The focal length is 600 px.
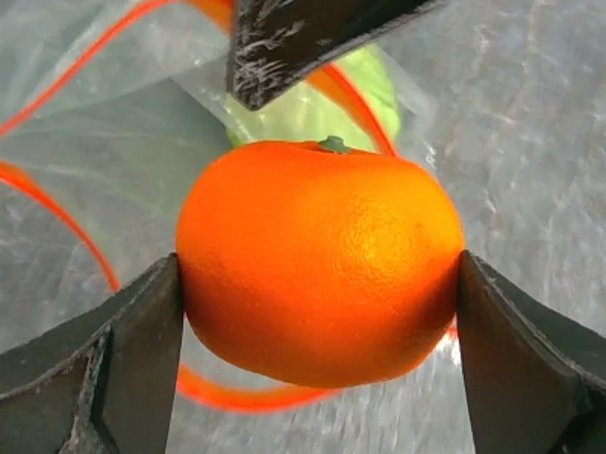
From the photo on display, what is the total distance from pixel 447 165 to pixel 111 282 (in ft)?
0.76

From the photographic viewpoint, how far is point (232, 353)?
0.14 metres

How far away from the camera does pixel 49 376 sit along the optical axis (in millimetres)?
79

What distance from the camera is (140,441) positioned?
0.11 metres

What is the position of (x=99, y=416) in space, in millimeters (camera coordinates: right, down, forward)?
(-29, 27, 88)

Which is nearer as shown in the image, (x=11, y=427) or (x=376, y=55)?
(x=11, y=427)

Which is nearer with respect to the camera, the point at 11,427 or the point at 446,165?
the point at 11,427

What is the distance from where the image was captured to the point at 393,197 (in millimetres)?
133

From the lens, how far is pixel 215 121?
370 millimetres

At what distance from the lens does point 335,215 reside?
0.420 feet

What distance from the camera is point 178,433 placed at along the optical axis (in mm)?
340

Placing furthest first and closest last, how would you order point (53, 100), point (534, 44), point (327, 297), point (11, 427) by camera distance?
point (534, 44)
point (53, 100)
point (327, 297)
point (11, 427)

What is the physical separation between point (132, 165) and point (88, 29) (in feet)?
0.29

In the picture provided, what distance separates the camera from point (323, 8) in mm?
171

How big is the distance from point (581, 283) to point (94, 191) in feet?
1.09

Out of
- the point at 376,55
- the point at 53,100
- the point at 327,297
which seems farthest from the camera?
the point at 376,55

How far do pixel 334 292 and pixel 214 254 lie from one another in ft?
0.10

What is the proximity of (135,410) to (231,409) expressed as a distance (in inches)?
10.02

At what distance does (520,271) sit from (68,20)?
336 millimetres

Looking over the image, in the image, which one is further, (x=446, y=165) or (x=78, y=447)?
(x=446, y=165)

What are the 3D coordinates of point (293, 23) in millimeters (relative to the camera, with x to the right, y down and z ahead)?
(-3, -61, 175)

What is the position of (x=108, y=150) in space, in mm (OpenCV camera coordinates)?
(-115, -46, 355)

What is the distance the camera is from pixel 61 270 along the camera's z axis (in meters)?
0.34
